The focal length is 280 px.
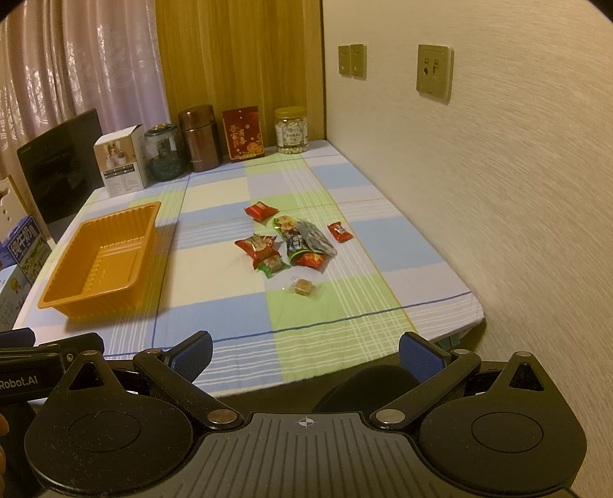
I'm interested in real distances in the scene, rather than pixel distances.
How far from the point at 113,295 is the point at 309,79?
83.3 cm

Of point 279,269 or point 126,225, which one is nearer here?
point 279,269

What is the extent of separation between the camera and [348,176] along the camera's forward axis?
0.700 metres

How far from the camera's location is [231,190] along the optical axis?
0.680 meters

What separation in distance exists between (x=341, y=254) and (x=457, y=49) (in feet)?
1.240

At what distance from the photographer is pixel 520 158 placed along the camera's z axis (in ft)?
0.806

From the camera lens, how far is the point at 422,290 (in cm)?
39.9

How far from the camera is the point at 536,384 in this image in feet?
0.194

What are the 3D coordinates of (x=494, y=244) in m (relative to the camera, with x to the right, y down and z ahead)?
(0.257, -0.028, 0.328)

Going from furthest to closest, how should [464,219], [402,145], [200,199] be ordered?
[200,199], [402,145], [464,219]

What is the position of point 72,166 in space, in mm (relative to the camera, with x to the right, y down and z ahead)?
(-884, -378, 776)

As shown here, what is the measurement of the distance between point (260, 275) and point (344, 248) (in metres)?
0.149

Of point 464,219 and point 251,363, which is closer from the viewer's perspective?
point 251,363

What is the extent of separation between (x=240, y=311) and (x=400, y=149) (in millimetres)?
423

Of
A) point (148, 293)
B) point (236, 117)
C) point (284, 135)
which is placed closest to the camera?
point (148, 293)

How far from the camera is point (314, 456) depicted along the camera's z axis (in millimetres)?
46

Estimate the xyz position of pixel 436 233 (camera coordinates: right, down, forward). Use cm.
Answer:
(23.0, -5.7, 46.4)

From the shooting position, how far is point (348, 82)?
0.647 m

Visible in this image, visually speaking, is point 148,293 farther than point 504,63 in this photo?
Yes

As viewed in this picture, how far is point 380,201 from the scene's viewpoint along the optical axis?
60.0cm

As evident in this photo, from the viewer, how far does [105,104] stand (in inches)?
48.32

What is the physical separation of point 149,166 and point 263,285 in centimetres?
62.8

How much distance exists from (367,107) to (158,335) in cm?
63.6
